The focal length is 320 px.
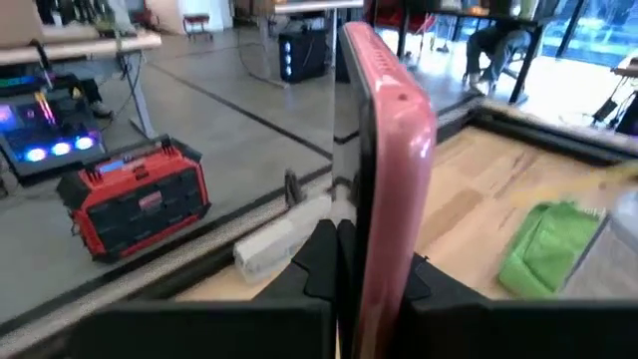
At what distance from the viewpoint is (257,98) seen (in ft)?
10.81

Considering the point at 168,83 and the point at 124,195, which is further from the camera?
the point at 168,83

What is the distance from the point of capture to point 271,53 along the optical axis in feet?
12.20

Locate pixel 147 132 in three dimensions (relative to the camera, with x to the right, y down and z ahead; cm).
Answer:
(-134.7, -39.1, 247.5)

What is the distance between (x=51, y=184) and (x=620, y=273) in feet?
8.31

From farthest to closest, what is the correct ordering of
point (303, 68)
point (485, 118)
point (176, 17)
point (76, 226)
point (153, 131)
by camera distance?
point (176, 17) > point (303, 68) > point (153, 131) > point (76, 226) > point (485, 118)

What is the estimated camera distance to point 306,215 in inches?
13.32

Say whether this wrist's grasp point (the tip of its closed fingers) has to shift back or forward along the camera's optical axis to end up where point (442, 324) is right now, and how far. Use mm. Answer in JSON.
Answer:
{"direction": "back", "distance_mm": 59}

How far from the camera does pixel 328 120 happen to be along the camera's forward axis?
2.84 m

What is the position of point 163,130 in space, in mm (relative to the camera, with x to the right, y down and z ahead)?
(-1283, -429, 2615)

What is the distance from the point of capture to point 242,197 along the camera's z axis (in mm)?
1855

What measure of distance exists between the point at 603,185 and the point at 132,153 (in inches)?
63.22

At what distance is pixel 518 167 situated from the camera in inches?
20.38

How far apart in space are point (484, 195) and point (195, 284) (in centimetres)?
38.6

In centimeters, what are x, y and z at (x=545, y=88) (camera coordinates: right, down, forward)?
(233.2, -98.3, 331.8)

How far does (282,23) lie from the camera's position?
3546 mm

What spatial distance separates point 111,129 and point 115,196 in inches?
64.28

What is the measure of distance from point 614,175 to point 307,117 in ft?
8.27

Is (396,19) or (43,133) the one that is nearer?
(43,133)

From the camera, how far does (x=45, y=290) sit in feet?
4.29

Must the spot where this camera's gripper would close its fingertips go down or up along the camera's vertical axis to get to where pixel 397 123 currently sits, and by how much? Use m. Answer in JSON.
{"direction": "up", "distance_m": 0.029}

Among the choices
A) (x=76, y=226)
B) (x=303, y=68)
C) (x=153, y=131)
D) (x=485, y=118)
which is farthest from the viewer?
(x=303, y=68)

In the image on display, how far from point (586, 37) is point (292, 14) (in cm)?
329.9

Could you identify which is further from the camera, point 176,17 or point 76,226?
point 176,17

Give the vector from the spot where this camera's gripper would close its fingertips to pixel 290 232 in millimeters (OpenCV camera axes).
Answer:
(-41, 31, 217)

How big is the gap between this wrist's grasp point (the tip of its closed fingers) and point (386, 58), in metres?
0.06

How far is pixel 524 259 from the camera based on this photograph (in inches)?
12.93
